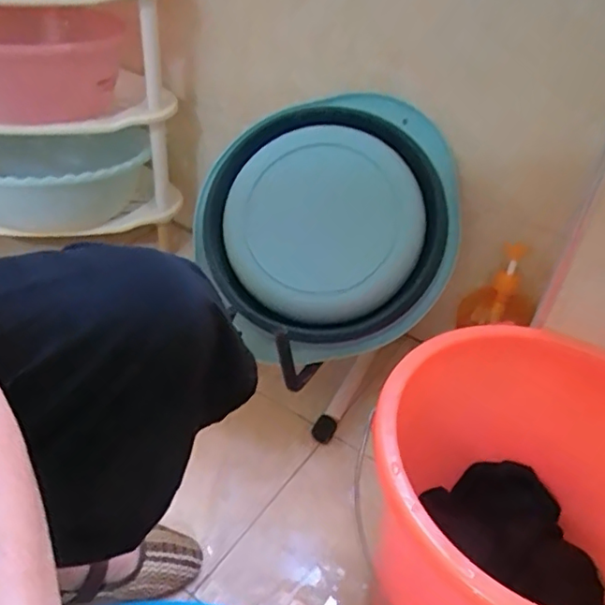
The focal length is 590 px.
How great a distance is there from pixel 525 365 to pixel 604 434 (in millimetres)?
103

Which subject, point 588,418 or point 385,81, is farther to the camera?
point 385,81

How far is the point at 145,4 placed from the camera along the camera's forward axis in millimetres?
903

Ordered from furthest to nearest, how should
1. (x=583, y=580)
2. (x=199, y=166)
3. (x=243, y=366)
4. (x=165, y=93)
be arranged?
1. (x=199, y=166)
2. (x=165, y=93)
3. (x=583, y=580)
4. (x=243, y=366)

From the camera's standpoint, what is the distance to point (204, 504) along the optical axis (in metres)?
0.755

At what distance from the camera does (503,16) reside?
0.835m

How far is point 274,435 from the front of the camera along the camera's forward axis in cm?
85.6

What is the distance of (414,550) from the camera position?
44.9 cm

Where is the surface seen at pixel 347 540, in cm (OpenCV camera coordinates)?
(5.9, 30.9, 75.9)

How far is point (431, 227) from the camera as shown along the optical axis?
2.597 ft

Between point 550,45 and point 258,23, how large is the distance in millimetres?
438

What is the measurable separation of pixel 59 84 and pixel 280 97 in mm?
395

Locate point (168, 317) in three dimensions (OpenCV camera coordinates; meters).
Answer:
(-0.094, 0.011, 0.410)

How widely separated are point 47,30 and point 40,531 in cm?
106.9

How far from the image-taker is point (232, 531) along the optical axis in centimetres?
74.1

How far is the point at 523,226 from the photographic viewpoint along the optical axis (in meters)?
0.854

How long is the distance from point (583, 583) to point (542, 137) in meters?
0.517

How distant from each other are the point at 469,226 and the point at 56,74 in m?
0.765

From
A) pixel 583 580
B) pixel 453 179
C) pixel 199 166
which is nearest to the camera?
pixel 583 580

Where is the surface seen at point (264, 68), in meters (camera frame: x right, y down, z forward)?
(-0.062, -0.380, 0.953)

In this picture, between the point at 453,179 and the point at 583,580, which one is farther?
the point at 453,179

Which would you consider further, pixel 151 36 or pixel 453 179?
pixel 151 36

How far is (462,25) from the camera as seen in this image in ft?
3.206
